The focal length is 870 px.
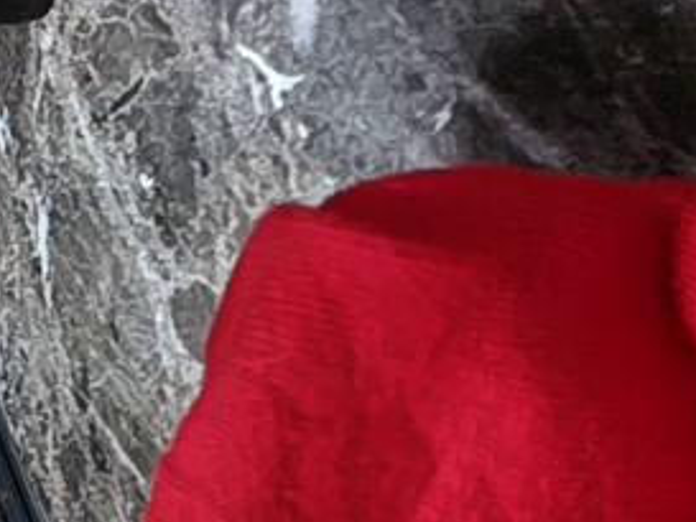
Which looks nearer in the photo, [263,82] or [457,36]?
[457,36]

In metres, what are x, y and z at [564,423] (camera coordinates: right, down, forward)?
(0.017, 0.012, 0.067)

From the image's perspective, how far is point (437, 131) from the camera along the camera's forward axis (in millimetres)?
109

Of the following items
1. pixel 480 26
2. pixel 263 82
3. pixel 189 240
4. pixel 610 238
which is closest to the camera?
pixel 610 238

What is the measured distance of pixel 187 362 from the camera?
16.5 centimetres

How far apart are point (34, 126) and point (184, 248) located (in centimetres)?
8.0

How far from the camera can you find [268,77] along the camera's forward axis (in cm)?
13.4

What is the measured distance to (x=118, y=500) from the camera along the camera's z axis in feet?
0.66

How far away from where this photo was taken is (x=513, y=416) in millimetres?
67

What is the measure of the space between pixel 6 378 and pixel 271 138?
0.546 feet

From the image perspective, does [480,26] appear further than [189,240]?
No

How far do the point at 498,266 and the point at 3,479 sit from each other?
26.0cm

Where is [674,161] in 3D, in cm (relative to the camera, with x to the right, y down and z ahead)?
(3.3, -1.1, 8.4)

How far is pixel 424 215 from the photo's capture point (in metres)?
0.07

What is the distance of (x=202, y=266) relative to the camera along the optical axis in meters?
0.16

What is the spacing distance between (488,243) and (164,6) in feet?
0.36

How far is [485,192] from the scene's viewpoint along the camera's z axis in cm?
7.3

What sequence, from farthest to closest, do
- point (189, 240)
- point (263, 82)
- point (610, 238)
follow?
point (189, 240), point (263, 82), point (610, 238)

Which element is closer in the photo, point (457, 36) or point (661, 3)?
point (661, 3)

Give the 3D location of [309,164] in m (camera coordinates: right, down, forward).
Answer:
(-0.006, -0.014, 0.129)

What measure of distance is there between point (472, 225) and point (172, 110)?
3.98 inches

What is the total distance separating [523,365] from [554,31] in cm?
4.3

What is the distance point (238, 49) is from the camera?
140 millimetres
